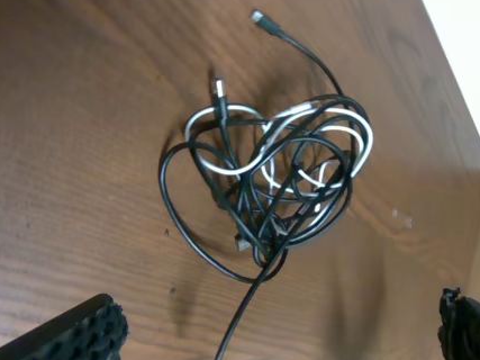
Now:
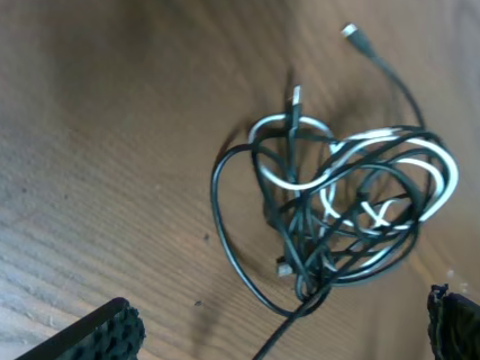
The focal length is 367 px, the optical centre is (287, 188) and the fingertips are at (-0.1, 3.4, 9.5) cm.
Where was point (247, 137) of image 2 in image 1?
[184, 135]
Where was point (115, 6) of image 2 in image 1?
[26, 40]
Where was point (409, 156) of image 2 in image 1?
[331, 124]
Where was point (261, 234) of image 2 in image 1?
[216, 217]
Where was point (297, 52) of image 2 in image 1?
[212, 47]
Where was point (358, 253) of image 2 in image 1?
[303, 216]
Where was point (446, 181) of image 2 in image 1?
[365, 140]
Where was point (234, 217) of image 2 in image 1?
[188, 208]
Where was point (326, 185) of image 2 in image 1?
[264, 162]
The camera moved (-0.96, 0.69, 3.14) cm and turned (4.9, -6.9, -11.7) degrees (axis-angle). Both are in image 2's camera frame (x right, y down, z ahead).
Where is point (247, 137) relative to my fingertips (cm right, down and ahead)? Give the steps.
Same point in image 1: (184, 135)
Lens distortion: small, but the parallax is too slight for a reliable depth
Depth: about 24.8 cm
Right of the camera = (x - centre x) * depth / focal length = (247 - 287) * 24.8 / 367 = -2.7 cm
Down from the camera = (y - centre y) * depth / focal length = (137 - 188) * 24.8 / 367 = -3.4 cm
Offset = (right, down, depth) - fingertips = (-2.7, -3.4, 24.8) - (-0.1, 3.4, 9.5) = (-2.6, -6.8, 15.3) cm
Would the fingertips close on that exact spot? no
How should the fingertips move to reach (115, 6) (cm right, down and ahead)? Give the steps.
Same point in image 1: (26, 40)
Lens distortion: small
Corrected for the turn = (26, 40) rotated by (-4.9, 6.9, 11.7) degrees = (122, 44)
Parallax in y = 44 - 6 = 38 px
Pixels from centre = 44 - 188 = -144 px
Depth = (focal length * move down - pixels from centre * move ahead) / parallax = (367 * 0.69 - (-144) * 3.14) / 38 = (253.23 - (-452.16)) / 38 = 705.39 / 38 = 18.6 cm
Right of the camera: about -8.9 cm
Down from the camera: about -9.4 cm
Offset = (right, down, depth) - fingertips = (-8.9, -9.4, 18.6) - (-0.1, 3.4, 9.5) = (-8.8, -12.8, 9.1) cm
Would the fingertips close on that exact spot? no
